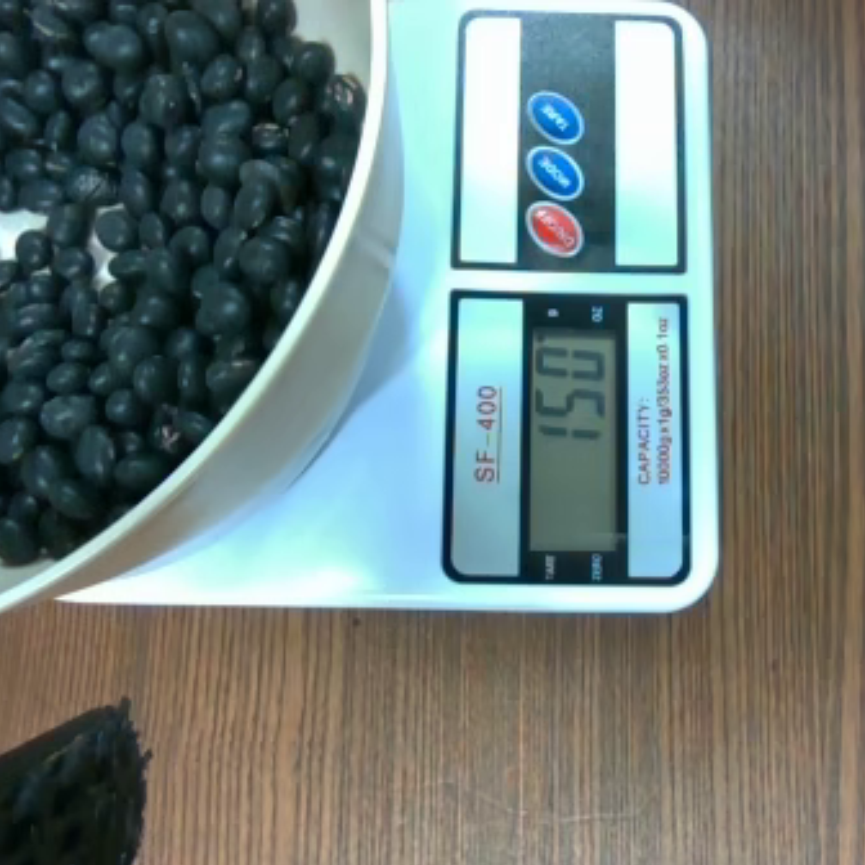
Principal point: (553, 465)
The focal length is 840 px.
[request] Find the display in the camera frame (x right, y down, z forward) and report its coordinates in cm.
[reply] (0.6, -2.6, 19.5)
